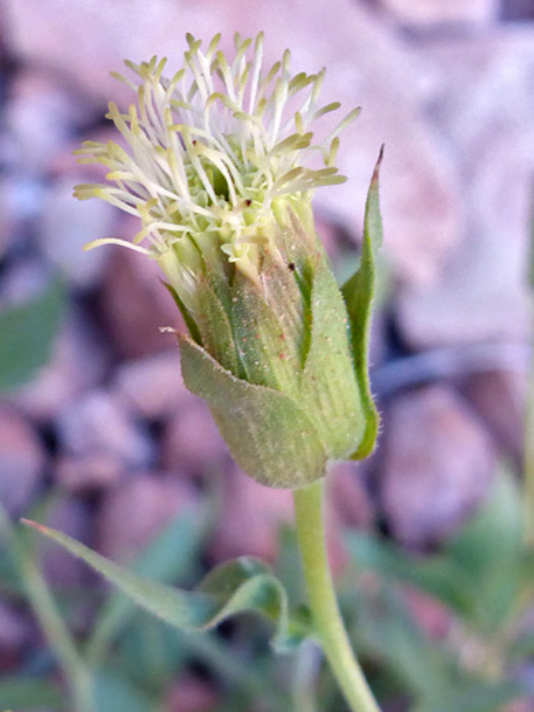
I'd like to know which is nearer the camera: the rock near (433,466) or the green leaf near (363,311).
The green leaf.
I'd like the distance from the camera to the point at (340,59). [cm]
Approx. 16.9 cm.
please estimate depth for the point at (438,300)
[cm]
Approx. 14.8 cm.
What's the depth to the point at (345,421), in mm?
Approx. 45 mm.
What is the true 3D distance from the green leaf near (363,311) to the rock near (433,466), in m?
Approx. 0.079 m.
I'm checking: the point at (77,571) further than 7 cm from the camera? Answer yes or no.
Yes.
